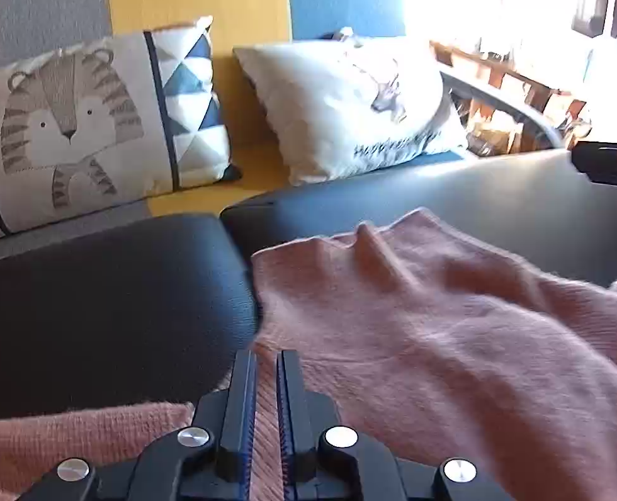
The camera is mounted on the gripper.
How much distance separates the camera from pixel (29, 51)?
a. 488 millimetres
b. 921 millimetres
a
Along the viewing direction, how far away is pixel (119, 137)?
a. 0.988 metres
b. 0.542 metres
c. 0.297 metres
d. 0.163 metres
b
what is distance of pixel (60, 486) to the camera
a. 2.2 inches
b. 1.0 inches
a
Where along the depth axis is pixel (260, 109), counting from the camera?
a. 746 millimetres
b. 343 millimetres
a
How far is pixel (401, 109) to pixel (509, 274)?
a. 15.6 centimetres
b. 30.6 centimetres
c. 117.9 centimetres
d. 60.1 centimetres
d
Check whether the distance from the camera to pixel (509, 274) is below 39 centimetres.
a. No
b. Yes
b
